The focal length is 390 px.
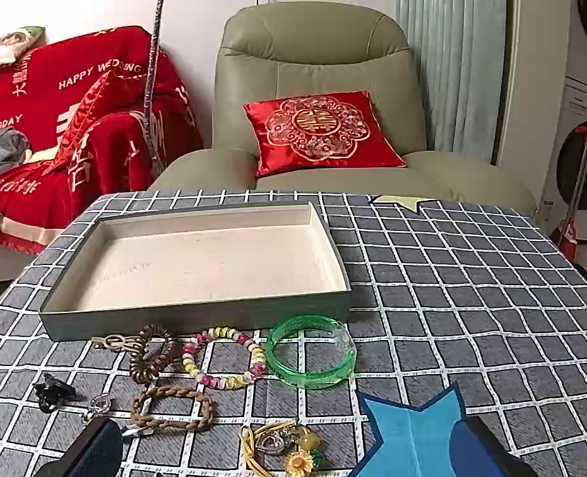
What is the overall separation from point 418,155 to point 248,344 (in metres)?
1.048

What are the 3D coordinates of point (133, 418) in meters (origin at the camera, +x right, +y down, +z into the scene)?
(-0.111, 0.119, 0.229)

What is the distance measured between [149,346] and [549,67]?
1.493 metres

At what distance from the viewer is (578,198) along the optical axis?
4.504 ft

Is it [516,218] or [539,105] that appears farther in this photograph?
[539,105]

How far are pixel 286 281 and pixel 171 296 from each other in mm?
119

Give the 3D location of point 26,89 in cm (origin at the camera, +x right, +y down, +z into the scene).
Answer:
(-119.0, -75.2, 138.5)

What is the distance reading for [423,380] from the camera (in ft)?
0.929

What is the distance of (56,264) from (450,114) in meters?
1.339

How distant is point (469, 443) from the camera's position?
8.7cm

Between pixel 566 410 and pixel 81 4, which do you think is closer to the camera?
pixel 566 410

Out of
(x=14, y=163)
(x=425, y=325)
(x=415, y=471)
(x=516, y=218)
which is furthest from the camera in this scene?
(x=14, y=163)

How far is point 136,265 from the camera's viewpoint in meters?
0.427

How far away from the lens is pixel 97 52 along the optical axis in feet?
4.639

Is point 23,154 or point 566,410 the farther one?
point 23,154

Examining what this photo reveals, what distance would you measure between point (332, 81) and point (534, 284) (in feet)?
3.661

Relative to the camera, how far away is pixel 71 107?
4.713 ft

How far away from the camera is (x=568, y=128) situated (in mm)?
1449

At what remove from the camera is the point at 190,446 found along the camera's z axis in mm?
227

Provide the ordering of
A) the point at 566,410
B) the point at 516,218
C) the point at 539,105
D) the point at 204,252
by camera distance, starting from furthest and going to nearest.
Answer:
the point at 539,105 > the point at 516,218 > the point at 204,252 > the point at 566,410

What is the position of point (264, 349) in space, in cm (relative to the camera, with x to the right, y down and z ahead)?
(-2.4, 9.2, 31.1)

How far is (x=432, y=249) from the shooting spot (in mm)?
479

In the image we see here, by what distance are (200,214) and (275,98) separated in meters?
0.936
